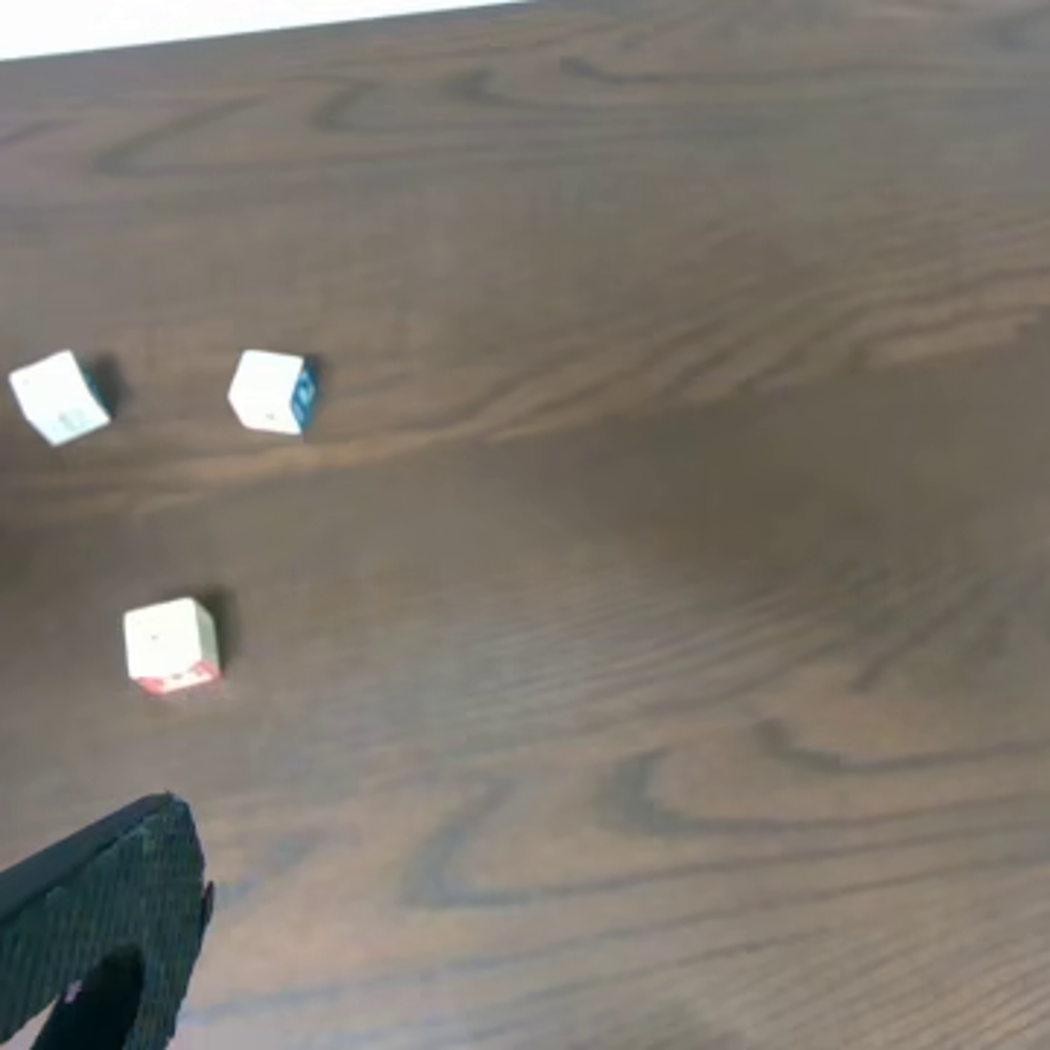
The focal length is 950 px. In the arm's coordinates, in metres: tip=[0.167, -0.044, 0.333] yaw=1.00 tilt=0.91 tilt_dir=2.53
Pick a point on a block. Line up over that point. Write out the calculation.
Block: pixel (275, 380)
Where the gripper would land: (595, 974)
Error right in the image: about -0.173 m
Error up in the image: about 0.269 m
Image right, in the arm's axes = (cos(yaw), sin(yaw)) = (cos(1.00), sin(1.00)) = (0.540, 0.841)
Image up, in the arm's axes = (-sin(yaw), cos(yaw)) = (-0.841, 0.540)
Move = error right * image right + error up * image up = -0.173 * (0.540, 0.841) + 0.269 * (-0.841, 0.540) = (-0.320, 0.000) m
Target = tip + move = (0.167, -0.044) + (-0.320, 0.000) = (-0.153, -0.044) m
Distance to move = sqrt((-0.320)^2 + 0.000^2) = 0.320 m
Lined up before the move (within 0.02 m)? 0.320 >= 0.02, so no
